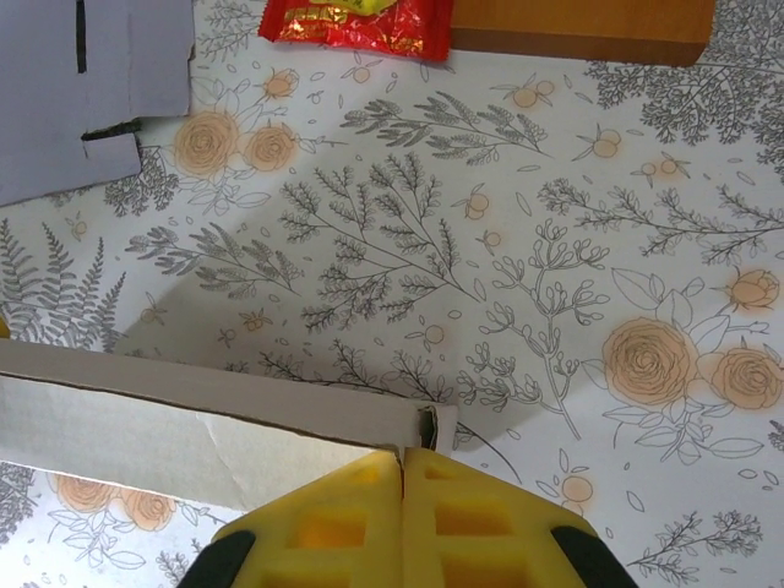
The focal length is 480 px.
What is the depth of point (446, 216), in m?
0.24
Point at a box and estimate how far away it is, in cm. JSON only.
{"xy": [229, 440], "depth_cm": 9.4}
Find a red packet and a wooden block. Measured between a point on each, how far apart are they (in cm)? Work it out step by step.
Red packet: at (412, 30), depth: about 24.7 cm
Wooden block: at (641, 31), depth: about 22.1 cm
Gap in the image plane: about 10.7 cm
Depth gap = 24.7 - 22.1 = 2.6 cm
Distance = sqrt(gap in the image plane^2 + depth gap^2) = sqrt(10.7^2 + 2.6^2) = 11.0 cm
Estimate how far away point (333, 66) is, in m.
0.27
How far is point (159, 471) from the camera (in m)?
0.10
